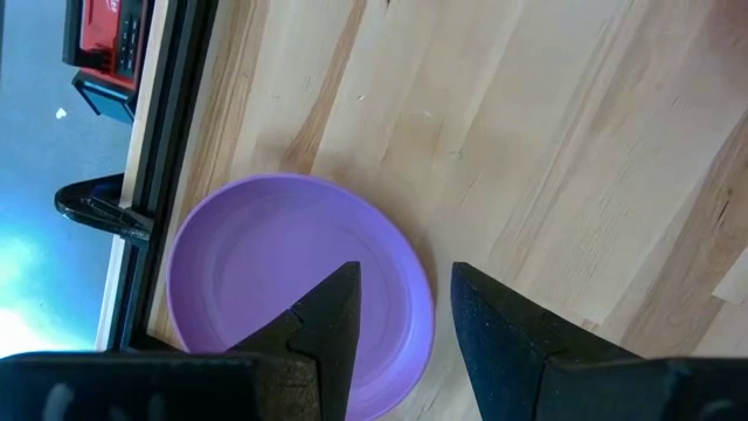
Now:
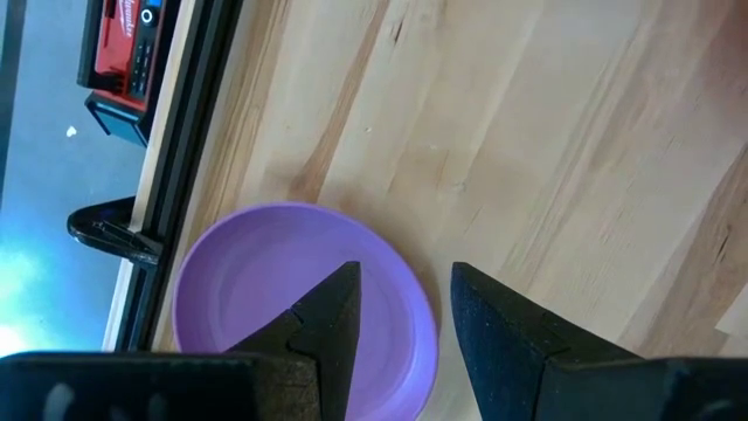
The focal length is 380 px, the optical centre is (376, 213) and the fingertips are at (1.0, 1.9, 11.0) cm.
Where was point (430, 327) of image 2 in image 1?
[427, 300]
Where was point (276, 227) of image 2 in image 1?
[269, 200]
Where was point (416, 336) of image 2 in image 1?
[412, 310]
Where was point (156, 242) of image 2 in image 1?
[146, 218]
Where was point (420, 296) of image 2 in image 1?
[416, 269]
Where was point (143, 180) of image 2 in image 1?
[130, 158]
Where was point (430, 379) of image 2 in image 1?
[426, 352]
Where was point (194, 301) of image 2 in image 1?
[188, 277]
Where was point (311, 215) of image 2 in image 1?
[304, 187]
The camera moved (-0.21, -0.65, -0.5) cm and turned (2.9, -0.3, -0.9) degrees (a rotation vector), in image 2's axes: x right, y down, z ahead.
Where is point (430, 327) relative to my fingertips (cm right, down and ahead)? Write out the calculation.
Same point in image 1: (427, 300)
Lens distortion: small
With the camera's turn undone = (427, 300) rotated by (-2.9, 0.3, 0.9) degrees = (428, 321)
Disparity in y = 321 - 327 = -6 px, too small to triangulate
Depth by eye ~ 25.2 cm
Right of the camera = (x - centre x) * depth / focal length = (430 - 376) * 25.2 / 380 = 3.6 cm
Down from the camera = (y - centre y) * depth / focal length = (327 - 213) * 25.2 / 380 = 7.6 cm
From the fingertips = (right, down, depth) - fingertips = (3.6, 7.6, 25.2) - (1.0, 1.9, 11.0) = (2.6, 5.7, 14.2) cm
If I closed now, would that point be between the fingertips? no
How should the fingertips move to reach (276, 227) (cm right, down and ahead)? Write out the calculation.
Same point in image 1: (269, 200)
Lens distortion: small
With the camera's turn undone = (269, 200) rotated by (-2.9, 0.3, 0.9) degrees = (271, 218)
Disparity in y = 218 - 227 = -9 px, too small to triangulate
Depth by eye ~ 27.1 cm
Right of the camera = (x - centre x) * depth / focal length = (276 - 376) * 27.1 / 380 = -7.1 cm
Down from the camera = (y - centre y) * depth / focal length = (227 - 213) * 27.1 / 380 = 1.0 cm
From the fingertips = (right, down, depth) - fingertips = (-7.1, 1.0, 27.1) - (1.0, 1.9, 11.0) = (-8.1, -0.9, 16.1) cm
If I closed now, would that point be between the fingertips? no
